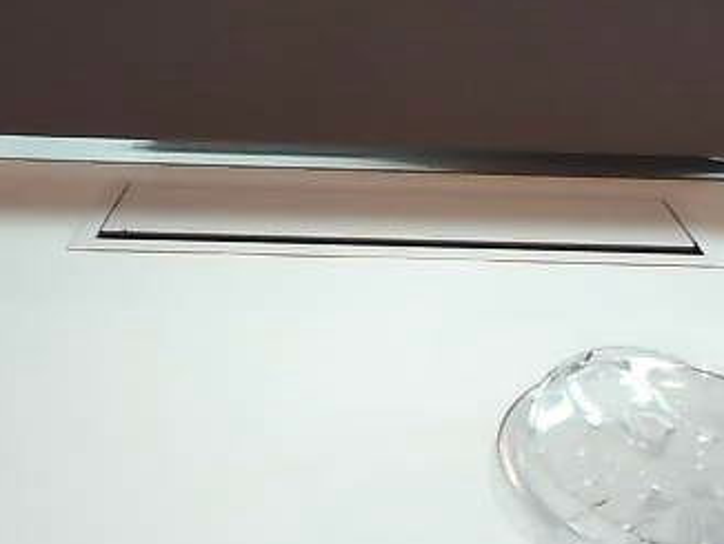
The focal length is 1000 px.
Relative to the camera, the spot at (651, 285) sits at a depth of 58.1 centimeters.
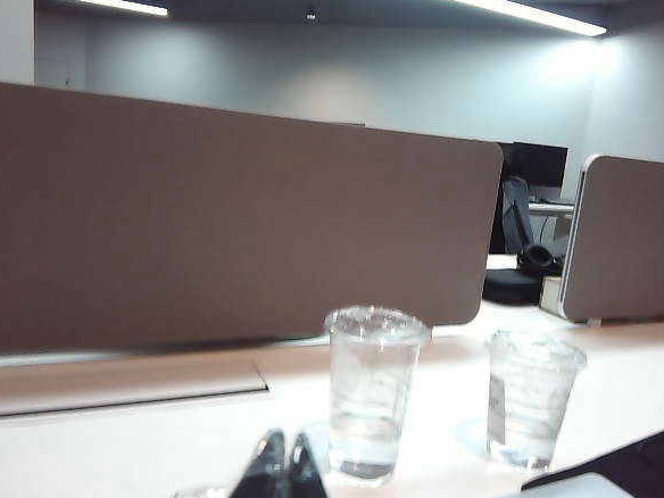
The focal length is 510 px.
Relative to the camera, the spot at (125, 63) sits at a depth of 438.9 centimeters.
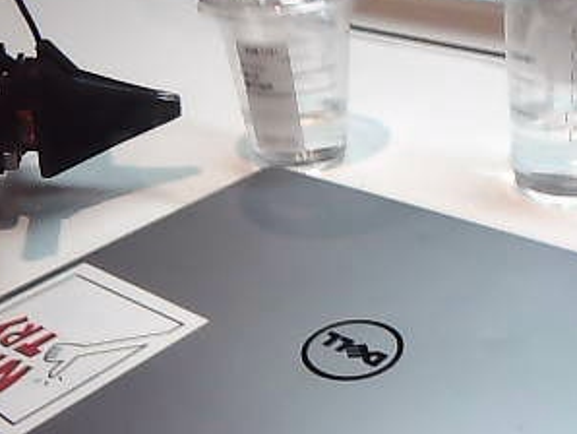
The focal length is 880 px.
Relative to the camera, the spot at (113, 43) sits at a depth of 84.8 centimeters.
